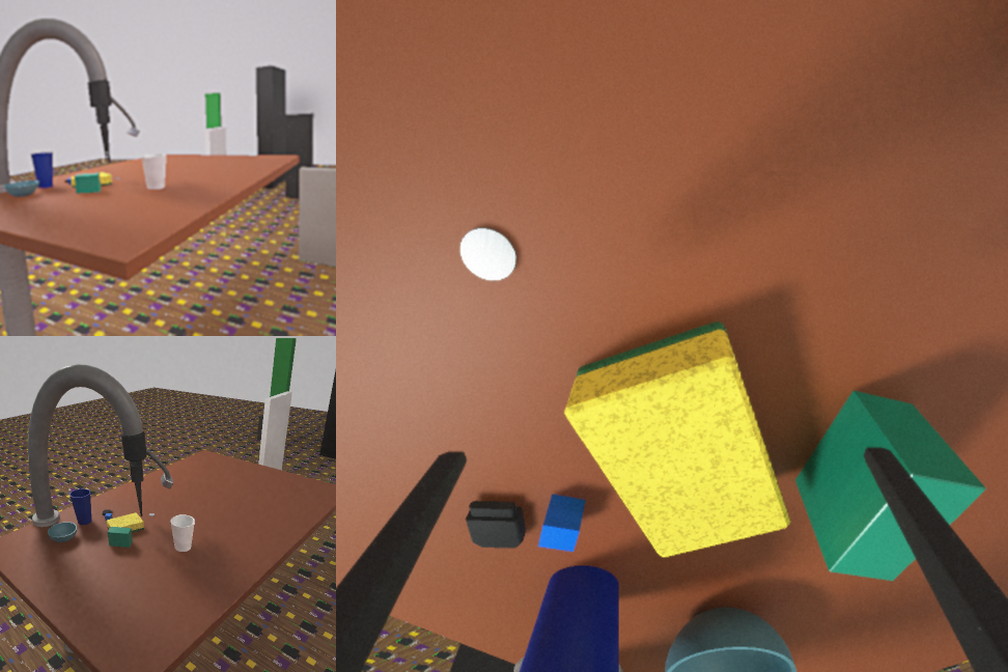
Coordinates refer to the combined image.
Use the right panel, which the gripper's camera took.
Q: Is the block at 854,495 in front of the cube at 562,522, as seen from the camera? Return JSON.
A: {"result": true}
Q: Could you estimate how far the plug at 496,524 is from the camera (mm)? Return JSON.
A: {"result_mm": 209}
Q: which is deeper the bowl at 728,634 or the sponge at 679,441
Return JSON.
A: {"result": "bowl"}
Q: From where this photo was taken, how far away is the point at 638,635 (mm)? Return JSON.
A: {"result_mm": 296}
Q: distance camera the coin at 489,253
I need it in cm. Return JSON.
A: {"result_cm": 14.3}
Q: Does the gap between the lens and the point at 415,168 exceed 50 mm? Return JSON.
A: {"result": true}
